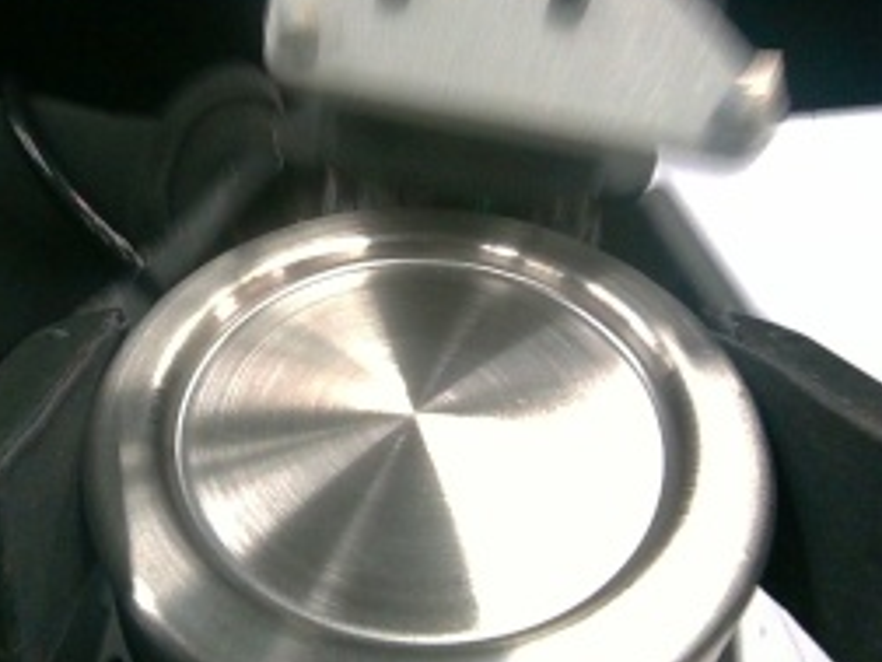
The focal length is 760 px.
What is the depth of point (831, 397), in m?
0.074
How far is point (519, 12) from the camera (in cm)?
9.4
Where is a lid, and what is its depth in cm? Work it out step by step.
Pixel: (428, 467)
Edge pixels: (89, 471), (764, 471)
Size in pixels = 764 - 89 = 675 px
Physical size: about 6.5 cm
Depth = focal length * physical size / size in pixels = 760 * 6.5 / 675 = 7.3 cm
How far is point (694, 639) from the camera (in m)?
0.062
